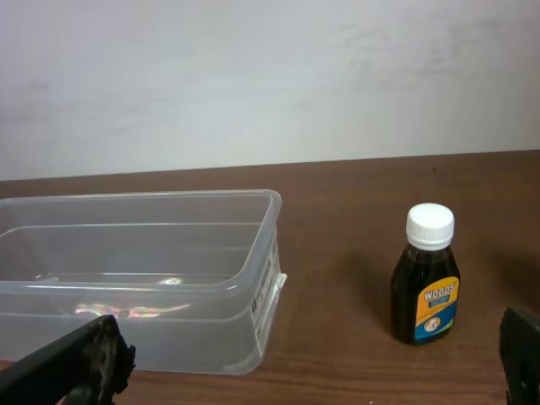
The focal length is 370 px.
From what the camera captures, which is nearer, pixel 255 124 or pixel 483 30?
pixel 483 30

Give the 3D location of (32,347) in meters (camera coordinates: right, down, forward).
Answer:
(-0.197, 0.121, 0.317)

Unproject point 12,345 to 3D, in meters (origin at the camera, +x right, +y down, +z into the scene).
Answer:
(-0.217, 0.122, 0.324)

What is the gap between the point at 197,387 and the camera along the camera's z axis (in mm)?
285

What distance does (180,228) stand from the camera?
0.375m

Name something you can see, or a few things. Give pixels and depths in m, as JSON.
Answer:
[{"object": "white cap", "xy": [430, 226], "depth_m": 0.231}]

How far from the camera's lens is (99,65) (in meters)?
0.618

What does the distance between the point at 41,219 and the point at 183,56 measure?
0.325 m

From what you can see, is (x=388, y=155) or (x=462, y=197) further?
(x=388, y=155)

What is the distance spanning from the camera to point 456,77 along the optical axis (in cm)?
52.0

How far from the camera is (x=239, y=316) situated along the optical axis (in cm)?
25.0

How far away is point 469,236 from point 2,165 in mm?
841

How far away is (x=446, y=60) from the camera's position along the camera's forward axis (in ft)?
1.681

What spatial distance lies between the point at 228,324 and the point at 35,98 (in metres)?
0.626

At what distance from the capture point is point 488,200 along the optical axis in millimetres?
442

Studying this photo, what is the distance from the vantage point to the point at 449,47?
0.503 meters

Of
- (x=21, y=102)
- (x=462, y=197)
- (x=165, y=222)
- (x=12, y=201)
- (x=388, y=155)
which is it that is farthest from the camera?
(x=21, y=102)

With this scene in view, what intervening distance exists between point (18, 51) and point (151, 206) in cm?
47.3
